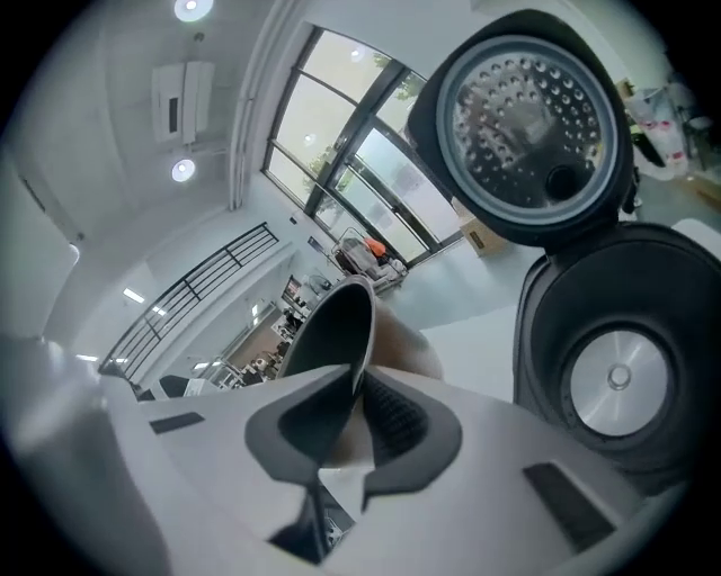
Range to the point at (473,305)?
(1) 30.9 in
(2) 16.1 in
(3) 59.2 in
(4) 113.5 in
3
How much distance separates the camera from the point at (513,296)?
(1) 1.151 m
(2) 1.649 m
1
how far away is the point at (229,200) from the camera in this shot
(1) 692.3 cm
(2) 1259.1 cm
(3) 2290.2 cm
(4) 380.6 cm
4
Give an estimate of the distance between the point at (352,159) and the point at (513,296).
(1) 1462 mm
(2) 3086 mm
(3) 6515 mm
2
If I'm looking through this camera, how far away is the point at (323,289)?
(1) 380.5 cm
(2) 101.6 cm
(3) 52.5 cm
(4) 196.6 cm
1
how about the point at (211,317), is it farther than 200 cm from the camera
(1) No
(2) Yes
2
